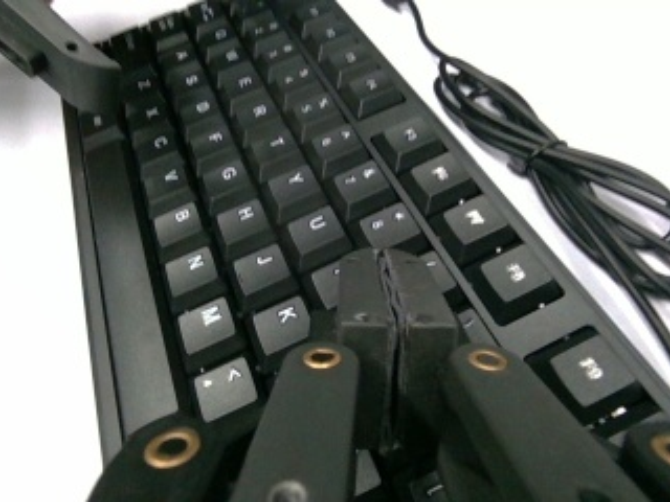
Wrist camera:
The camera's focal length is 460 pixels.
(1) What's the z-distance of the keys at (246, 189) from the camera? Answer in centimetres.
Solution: 14.7
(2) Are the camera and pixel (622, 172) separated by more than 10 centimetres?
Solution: yes
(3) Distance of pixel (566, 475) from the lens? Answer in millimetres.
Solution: 48
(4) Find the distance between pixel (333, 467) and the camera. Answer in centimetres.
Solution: 4.9
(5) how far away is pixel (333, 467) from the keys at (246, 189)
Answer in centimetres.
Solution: 11.0
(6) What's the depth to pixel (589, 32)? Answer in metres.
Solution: 0.198
